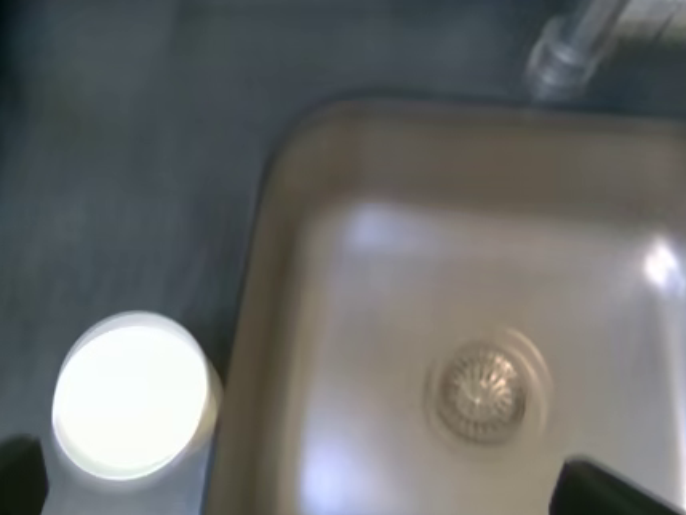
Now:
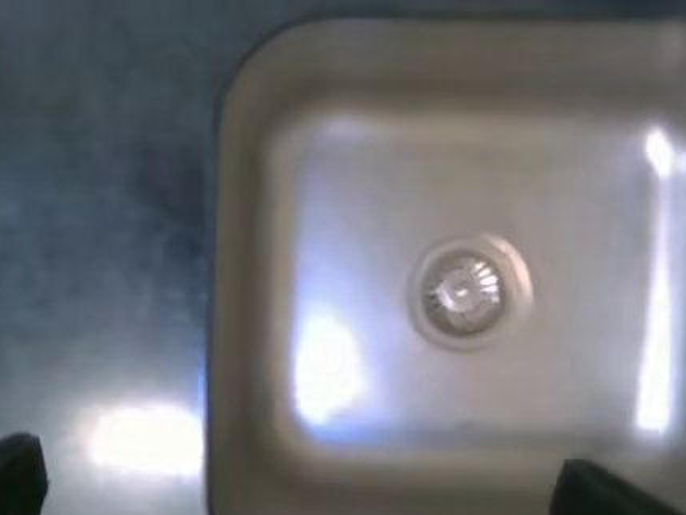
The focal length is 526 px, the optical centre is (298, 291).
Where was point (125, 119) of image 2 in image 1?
[188, 188]
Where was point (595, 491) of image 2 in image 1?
on the gripper
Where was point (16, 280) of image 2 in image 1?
[66, 307]
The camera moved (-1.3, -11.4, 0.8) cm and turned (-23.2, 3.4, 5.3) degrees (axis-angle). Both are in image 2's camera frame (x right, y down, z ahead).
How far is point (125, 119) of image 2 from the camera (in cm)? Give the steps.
Same point in image 1: (188, 188)
Lens distortion: small
Without the rotation = (188, 188) rotated by (23.2, -3.4, -5.3) degrees = (109, -56)
Disparity in y = -56 - 119 = -175 px
Pixels from centre = -56 - 291 = -347 px
Depth = (focal length * move down - pixels from centre * move ahead) / disparity = (526 * (-11.4) - (-347) * 0.8) / (-175) = (-5996.4 - (-277.6)) / (-175) = -5718.8 / (-175) = 32.7 cm
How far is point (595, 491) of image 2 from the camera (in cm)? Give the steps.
Same point in image 1: it moves with the camera, so can't triangulate
Depth by eye: about 8.4 cm
